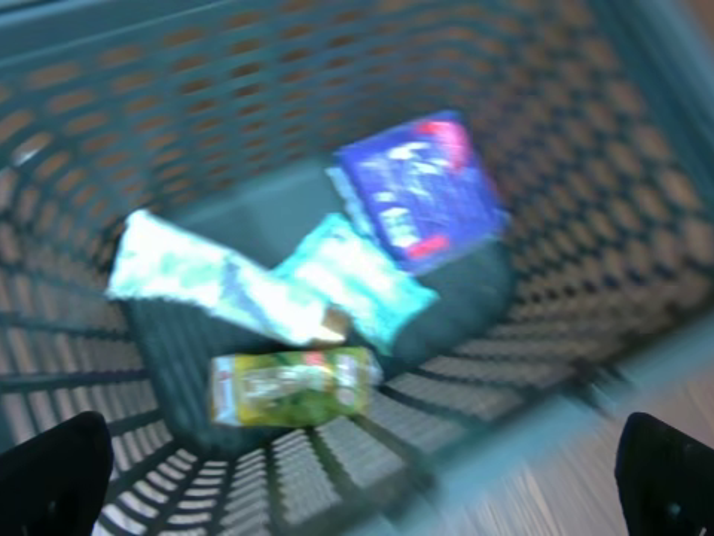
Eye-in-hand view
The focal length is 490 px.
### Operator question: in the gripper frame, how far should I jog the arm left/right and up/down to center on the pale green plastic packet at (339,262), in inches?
left by 0.6 inches, down by 4.9 inches

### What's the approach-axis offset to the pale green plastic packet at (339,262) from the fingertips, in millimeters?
approx. 345 millimeters

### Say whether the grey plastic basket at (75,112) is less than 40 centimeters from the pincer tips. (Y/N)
Y

